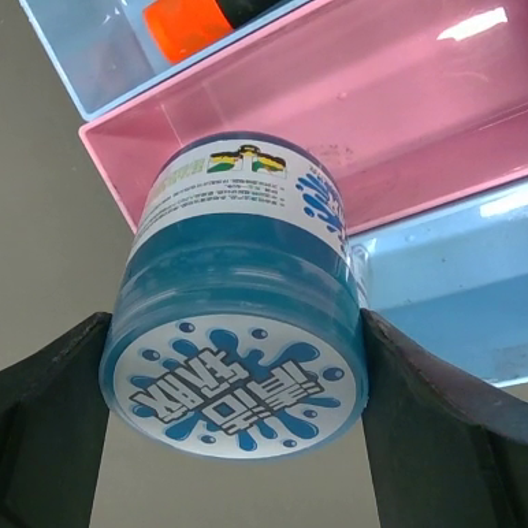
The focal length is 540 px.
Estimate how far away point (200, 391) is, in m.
0.12
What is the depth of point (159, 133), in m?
0.24
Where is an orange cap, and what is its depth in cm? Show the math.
Position in the image: (186, 21)
Edges: (152, 36), (215, 2)
Size in the image = √((215 − 152)² + (36 − 2)²) = 72 px
Real size ≈ 3.0 cm
Distance = focal length × real size ÷ size in the image = 540 × 3.0 ÷ 72 = 22.5 cm
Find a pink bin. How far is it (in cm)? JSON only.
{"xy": [468, 66], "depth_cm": 21.3}
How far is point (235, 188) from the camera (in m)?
0.13
